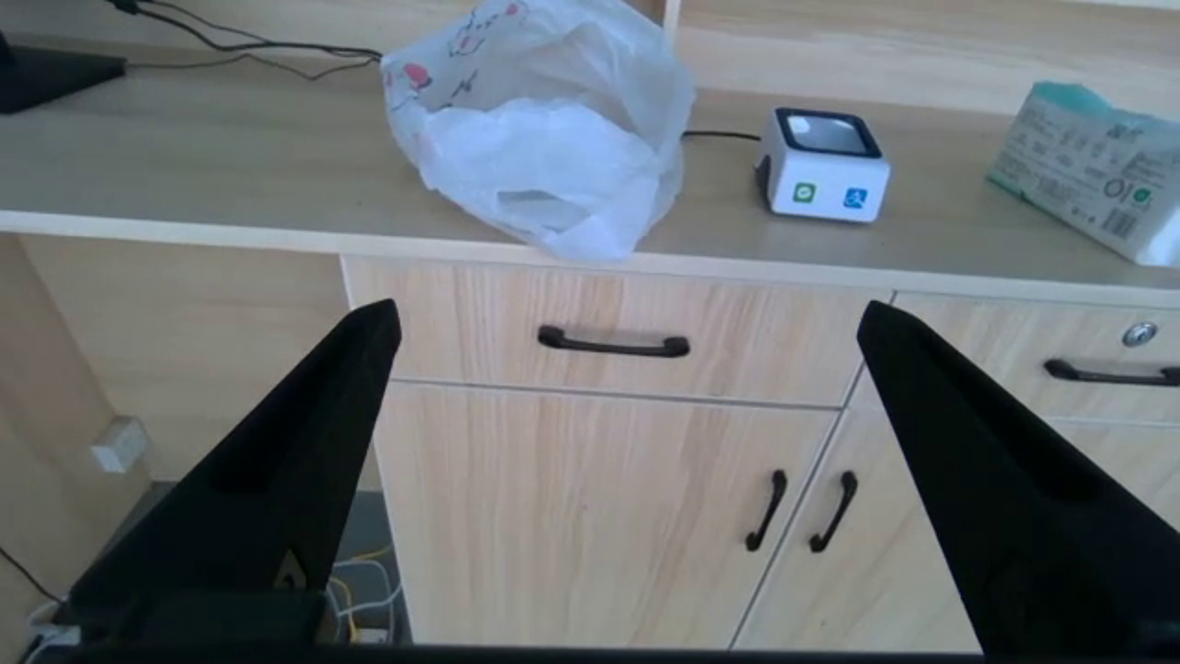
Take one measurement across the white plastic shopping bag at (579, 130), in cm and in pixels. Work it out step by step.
True size ≈ 21.9 cm
Edge pixels: (393, 130), (683, 130)
Apparent size = 683 − 393 = 290 px
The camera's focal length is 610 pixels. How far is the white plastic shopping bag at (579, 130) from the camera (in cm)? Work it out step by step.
Depth = focal length × true size ÷ apparent size = 610 × 21.9 ÷ 290 = 46.1 cm
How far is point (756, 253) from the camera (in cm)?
48.7
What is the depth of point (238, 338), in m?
1.125
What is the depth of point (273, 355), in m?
1.151
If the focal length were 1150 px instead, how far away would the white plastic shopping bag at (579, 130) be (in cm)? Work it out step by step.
Depth = focal length × true size ÷ apparent size = 1150 × 21.9 ÷ 290 = 86.8 cm
